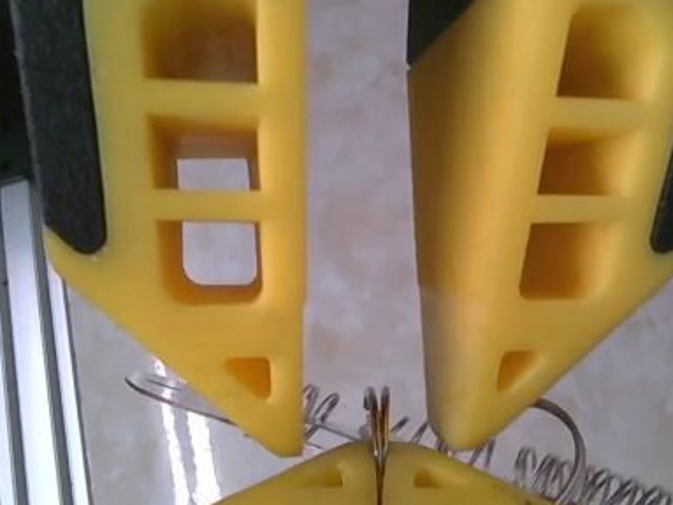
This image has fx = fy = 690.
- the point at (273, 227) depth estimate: 0.07 metres
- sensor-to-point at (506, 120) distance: 0.07 metres
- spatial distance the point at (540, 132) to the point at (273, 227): 0.03 metres
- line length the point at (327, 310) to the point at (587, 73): 0.38 metres
